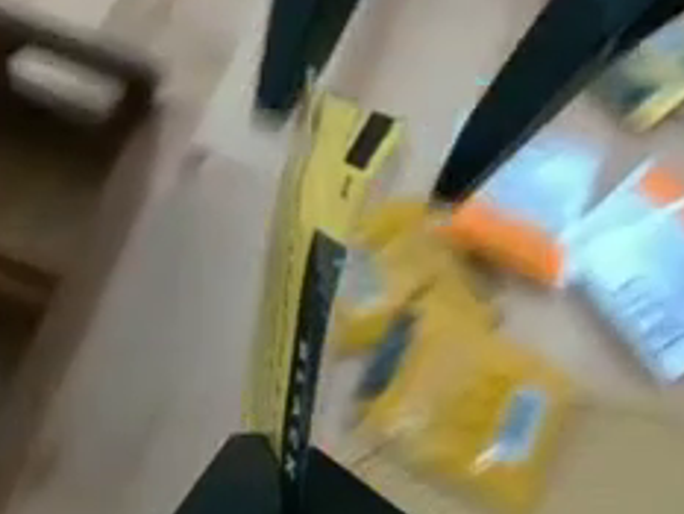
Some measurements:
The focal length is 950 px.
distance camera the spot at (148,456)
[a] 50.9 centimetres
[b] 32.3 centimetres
b
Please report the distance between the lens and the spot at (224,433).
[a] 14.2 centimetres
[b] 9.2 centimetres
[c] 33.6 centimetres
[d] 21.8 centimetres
c
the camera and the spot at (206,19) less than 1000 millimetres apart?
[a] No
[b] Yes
b
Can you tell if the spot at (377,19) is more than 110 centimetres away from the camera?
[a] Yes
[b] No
b
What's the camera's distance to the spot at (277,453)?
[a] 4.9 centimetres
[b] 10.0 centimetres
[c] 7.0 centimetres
b
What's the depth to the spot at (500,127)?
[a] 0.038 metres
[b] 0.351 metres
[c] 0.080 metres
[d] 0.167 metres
d
